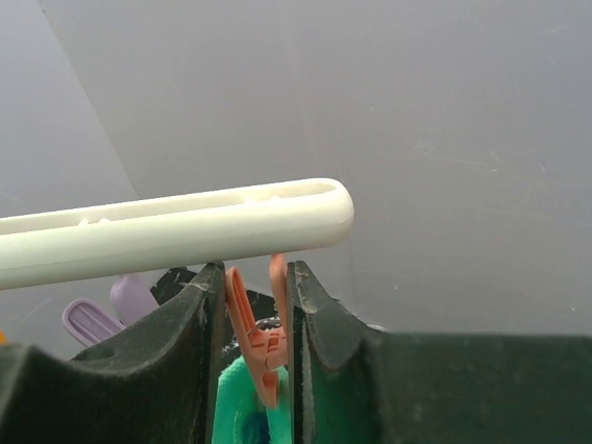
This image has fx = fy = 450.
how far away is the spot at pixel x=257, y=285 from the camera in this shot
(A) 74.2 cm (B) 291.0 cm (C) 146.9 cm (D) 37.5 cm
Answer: (A) 74.2 cm
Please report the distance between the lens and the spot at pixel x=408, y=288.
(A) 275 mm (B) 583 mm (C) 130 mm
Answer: (B) 583 mm
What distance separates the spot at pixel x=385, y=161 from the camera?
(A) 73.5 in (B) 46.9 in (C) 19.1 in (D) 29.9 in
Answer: (C) 19.1 in
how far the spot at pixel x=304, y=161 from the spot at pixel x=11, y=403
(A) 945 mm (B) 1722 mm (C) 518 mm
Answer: (C) 518 mm
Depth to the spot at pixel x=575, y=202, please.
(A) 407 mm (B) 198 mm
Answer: (A) 407 mm
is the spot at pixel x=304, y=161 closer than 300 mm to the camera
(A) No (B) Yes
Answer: (A) No
